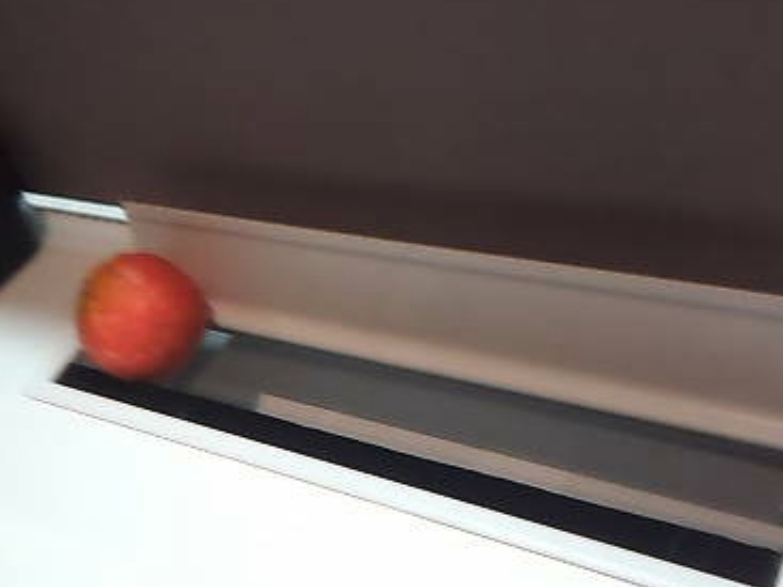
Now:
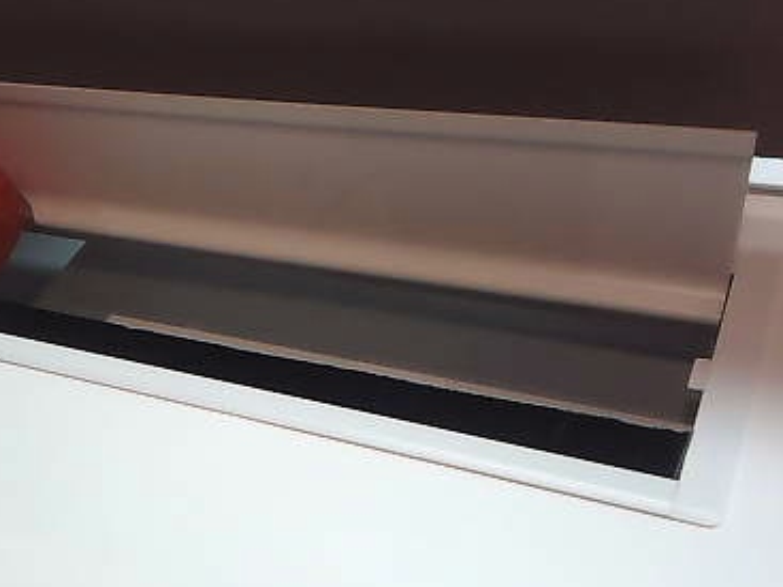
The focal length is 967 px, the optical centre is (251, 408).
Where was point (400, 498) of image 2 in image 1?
out of view
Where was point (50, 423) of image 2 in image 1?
[237, 504]
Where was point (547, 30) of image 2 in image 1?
[672, 205]
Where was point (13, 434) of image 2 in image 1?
[207, 512]
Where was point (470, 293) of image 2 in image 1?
[597, 414]
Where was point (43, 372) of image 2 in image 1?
[230, 459]
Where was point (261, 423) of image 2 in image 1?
[410, 515]
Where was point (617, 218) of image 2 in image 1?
[728, 362]
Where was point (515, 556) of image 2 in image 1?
out of view
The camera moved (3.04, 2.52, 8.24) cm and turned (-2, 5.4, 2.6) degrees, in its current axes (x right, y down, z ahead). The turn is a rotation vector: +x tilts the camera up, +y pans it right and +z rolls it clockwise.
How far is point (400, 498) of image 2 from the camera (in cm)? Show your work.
In image 1: out of view, so can't triangulate
Estimated depth ≈ 32.0 cm
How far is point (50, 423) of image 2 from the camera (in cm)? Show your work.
In image 1: (237, 504)
Lens distortion: small
Without the rotation = (237, 504) rotated by (2, -5.4, -2.6) degrees = (149, 473)
Shift in x = 149 - 50 = 99 px
Pixels from centre = 149 - 251 = -102 px
Depth = (focal length × move right - pixels from centre × move ahead) / shift = (967 × 3.04 - (-102) × 8.24) / 99 = (2939.68 - (-840.48)) / 99 = 3780.16 / 99 = 38.2 cm
